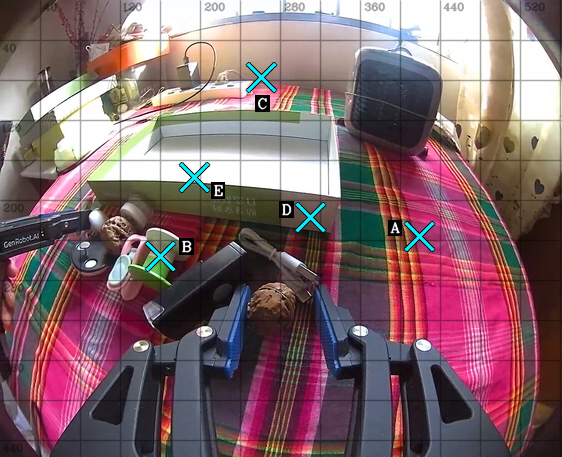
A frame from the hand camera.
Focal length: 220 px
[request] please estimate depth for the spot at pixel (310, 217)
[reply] about 14.6 centimeters
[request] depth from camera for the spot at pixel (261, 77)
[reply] about 48.6 centimeters
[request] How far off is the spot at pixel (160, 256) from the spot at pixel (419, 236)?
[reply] about 19.4 centimeters
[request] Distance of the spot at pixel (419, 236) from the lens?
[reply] about 15.5 centimeters
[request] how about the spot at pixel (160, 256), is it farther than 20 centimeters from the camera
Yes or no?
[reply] no
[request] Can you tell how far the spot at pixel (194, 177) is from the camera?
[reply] about 19.7 centimeters
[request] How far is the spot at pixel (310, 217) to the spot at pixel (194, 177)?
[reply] about 12.5 centimeters
